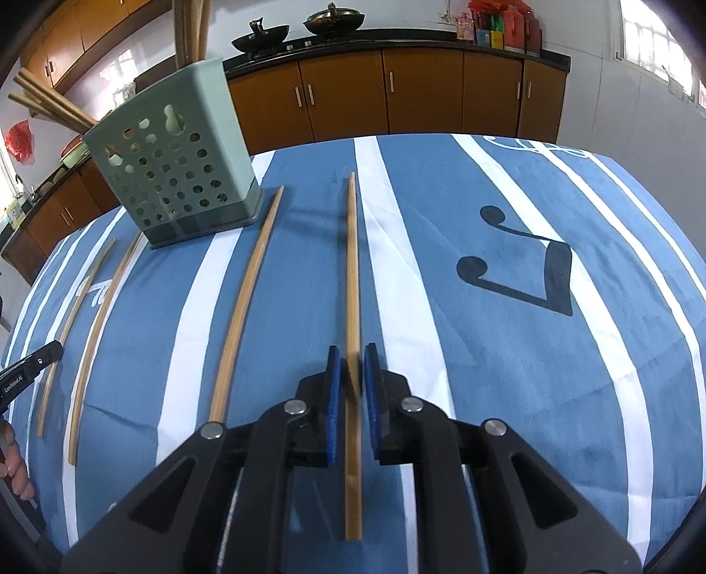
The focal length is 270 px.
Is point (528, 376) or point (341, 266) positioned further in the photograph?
point (341, 266)

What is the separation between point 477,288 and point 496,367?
2.00 inches

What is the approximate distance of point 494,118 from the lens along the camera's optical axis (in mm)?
1136

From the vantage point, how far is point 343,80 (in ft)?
3.194

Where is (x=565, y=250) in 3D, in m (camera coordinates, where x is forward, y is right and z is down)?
(0.160, 0.164, -0.029)

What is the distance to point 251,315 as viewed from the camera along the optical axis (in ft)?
0.511

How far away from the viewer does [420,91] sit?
103.8 centimetres

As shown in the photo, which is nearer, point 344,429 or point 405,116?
point 344,429

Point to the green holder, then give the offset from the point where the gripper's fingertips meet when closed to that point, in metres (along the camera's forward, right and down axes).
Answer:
[177,168], offset (0.034, -0.136, -0.129)

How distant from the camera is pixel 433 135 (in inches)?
12.01

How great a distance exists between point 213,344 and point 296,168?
208 millimetres

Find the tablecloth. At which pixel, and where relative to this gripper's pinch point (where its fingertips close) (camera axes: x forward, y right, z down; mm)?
(508, 353), offset (-9, 80, -3)

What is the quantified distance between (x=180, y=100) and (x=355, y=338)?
0.191 metres

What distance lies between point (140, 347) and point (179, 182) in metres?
0.131

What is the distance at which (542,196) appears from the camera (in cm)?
20.7

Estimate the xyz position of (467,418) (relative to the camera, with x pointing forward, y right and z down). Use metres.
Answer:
(0.105, 0.053, 0.059)

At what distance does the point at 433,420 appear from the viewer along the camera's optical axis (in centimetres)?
6.9

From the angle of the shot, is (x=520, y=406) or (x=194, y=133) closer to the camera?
(x=520, y=406)

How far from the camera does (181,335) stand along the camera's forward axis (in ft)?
0.496
